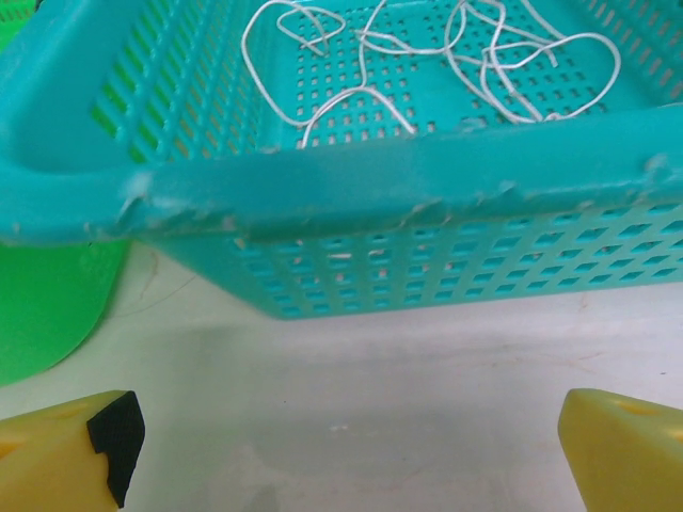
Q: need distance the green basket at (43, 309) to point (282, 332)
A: 8.0 cm or so.
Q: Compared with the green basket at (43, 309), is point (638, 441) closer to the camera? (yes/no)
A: yes
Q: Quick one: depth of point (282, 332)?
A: The camera is 16.2 cm from point (282, 332).
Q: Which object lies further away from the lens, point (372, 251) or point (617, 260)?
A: Point (617, 260) is further away.
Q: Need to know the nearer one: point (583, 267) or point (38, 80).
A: Point (38, 80) is in front.
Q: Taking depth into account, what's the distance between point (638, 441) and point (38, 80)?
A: Just about 13.6 cm.
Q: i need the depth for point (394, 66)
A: Point (394, 66) sits about 25.8 cm away.
